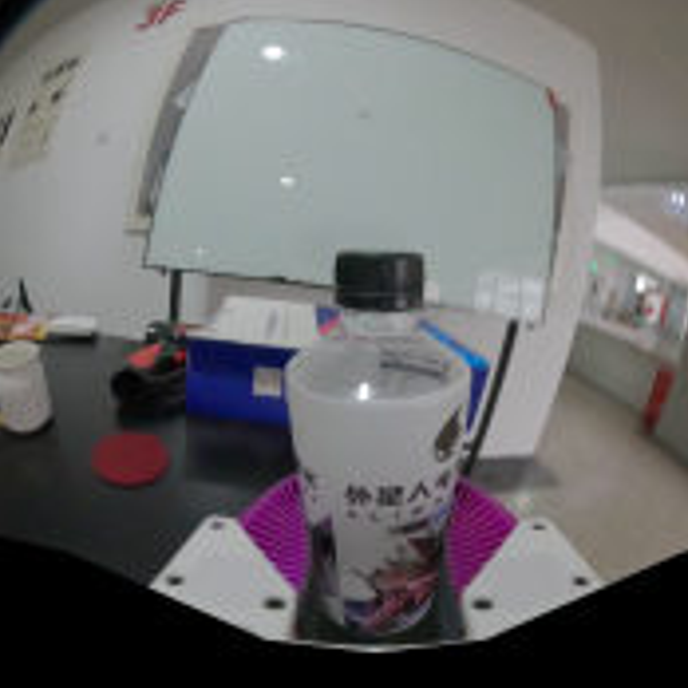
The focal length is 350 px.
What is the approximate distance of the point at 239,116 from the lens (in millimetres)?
792

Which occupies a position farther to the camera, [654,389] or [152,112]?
[654,389]

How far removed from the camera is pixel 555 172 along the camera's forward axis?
90.7cm

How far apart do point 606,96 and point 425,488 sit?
166.24 inches

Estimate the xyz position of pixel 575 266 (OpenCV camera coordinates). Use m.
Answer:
(1.139, -0.385, 1.408)

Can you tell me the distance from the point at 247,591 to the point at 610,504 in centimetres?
224.9

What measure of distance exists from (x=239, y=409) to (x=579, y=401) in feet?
12.722

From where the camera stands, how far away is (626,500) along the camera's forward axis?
1408 millimetres

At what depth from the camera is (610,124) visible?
230.8 cm

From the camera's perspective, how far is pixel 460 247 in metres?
0.923

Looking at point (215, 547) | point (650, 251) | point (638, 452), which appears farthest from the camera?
point (650, 251)

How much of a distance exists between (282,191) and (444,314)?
0.833 metres

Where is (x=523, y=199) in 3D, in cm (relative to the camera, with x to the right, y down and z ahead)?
(55.8, -45.8, 91.5)

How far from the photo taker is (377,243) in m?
0.898

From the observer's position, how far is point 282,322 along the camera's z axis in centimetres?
57.9

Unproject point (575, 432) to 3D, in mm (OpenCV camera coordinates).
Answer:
(1908, 760, 2346)

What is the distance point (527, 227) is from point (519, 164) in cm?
21.5

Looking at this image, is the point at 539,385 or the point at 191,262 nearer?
the point at 191,262

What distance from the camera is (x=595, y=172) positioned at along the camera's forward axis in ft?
4.142

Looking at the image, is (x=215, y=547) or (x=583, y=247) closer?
(x=215, y=547)

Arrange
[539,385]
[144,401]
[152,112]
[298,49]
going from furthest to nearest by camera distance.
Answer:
[539,385], [152,112], [298,49], [144,401]

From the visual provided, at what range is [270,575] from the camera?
0.076 meters

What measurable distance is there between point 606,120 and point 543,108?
308.8 cm
